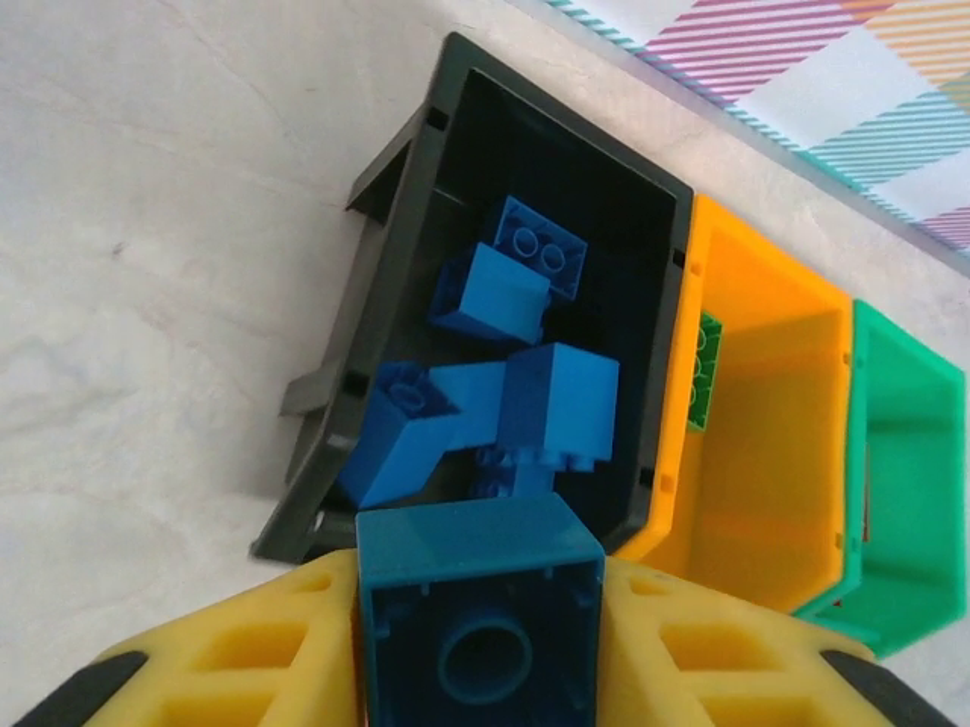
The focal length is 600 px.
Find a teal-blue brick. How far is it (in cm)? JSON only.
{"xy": [481, 591], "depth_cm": 7.5}
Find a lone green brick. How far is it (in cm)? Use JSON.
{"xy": [705, 373], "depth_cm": 32.2}
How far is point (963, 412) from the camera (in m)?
0.34
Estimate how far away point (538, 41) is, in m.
0.32
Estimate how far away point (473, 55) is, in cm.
19.8
